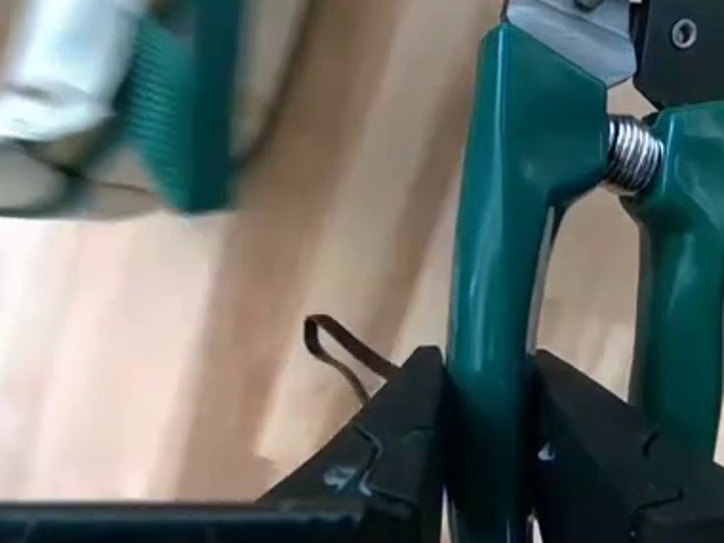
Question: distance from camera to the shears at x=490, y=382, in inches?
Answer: About 3.5 in

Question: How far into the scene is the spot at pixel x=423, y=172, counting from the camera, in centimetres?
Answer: About 27.1 cm

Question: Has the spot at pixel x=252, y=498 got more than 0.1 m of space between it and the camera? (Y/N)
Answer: Y

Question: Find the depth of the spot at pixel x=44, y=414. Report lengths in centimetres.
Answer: About 33.5 cm

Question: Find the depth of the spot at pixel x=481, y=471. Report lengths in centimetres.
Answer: About 8.8 cm

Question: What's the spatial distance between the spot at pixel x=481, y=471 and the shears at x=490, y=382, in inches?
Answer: About 0.5 in

